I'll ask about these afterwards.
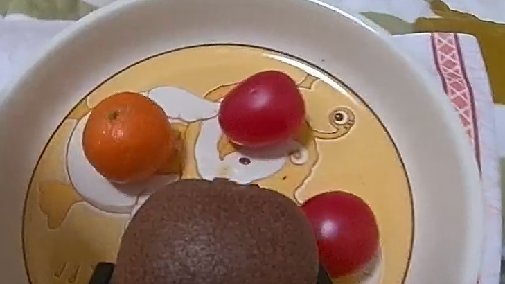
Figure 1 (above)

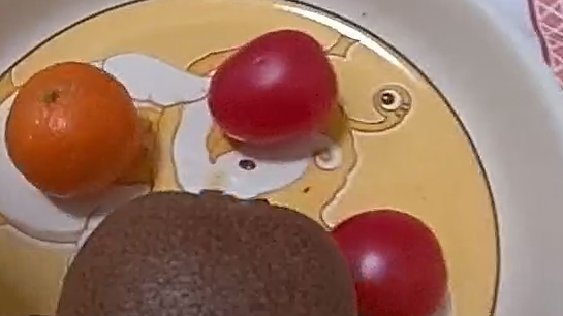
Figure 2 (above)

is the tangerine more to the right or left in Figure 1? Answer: left
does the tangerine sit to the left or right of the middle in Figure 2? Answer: left
